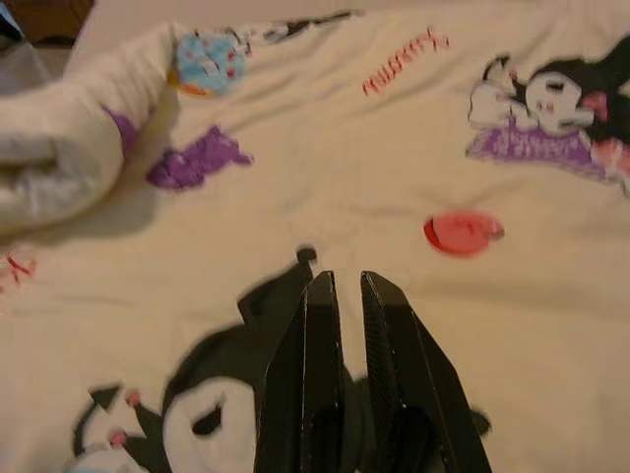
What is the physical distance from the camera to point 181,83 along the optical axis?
0.536 metres

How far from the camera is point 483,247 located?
350 mm

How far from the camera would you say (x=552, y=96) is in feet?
1.520

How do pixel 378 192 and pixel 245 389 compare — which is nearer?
pixel 245 389

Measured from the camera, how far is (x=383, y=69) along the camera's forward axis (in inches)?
20.49

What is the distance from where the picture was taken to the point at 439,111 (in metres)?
0.472

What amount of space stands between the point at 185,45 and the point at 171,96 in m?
0.100

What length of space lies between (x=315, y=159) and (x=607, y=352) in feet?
1.026

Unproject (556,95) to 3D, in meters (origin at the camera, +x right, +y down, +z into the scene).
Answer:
(0.282, -0.159, 0.464)

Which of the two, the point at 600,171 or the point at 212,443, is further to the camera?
the point at 600,171

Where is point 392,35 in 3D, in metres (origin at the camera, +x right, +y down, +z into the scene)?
(0.107, -0.270, 0.551)

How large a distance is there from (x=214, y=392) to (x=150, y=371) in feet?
0.175

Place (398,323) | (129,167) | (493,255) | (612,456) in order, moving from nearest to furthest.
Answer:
(398,323) → (612,456) → (493,255) → (129,167)

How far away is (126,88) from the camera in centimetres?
42.7

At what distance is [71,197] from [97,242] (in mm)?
48

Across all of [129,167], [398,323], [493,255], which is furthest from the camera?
[129,167]

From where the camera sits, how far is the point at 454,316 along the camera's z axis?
0.309m

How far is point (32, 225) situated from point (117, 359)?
169 mm

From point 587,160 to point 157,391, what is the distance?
44.0 cm

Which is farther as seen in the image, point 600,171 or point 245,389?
point 600,171

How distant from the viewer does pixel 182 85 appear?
1.752 ft

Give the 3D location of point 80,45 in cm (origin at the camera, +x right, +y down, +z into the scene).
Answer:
(-39.6, -31.5, 67.4)

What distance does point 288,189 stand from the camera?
1.386 ft
